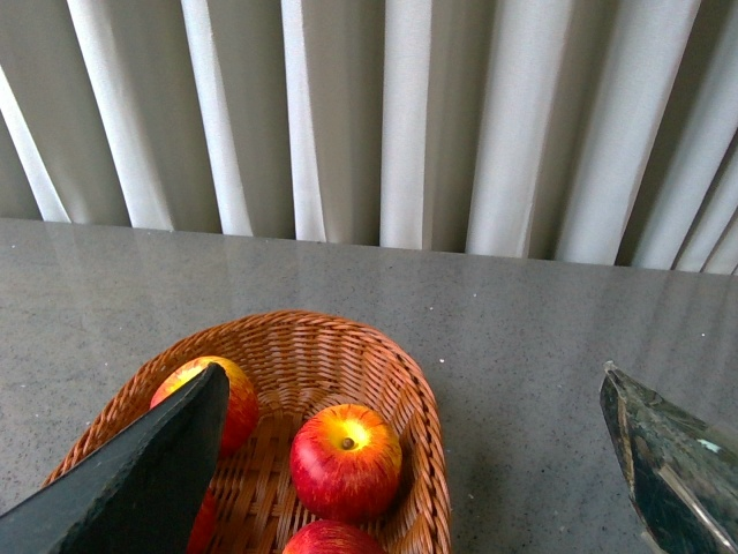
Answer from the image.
distance from fingertips to the wicker basket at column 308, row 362?
A. 0.328 metres
B. 0.657 metres
C. 1.317 metres
Answer:
A
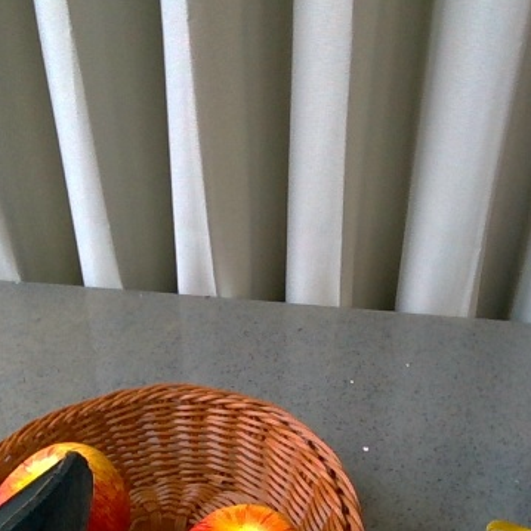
distance from fingertips to the wicker basket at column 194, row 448?
A. 0.329 metres
B. 0.203 metres
Answer:
A
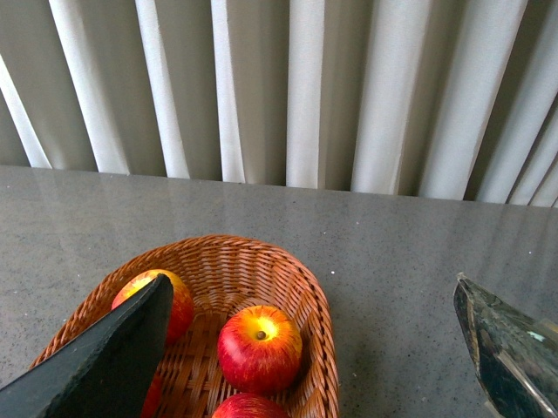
distance from fingertips to the wicker basket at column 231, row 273?
A. 0.223 metres
B. 0.329 metres
Answer:
B
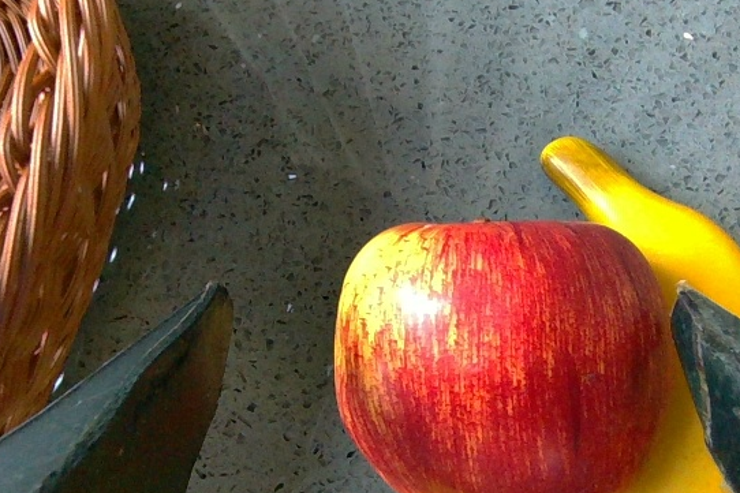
distance from fingertips to the wicker basket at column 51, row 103?
A. 0.090 metres
B. 0.185 metres
C. 0.378 metres
D. 0.044 metres
Answer:
A
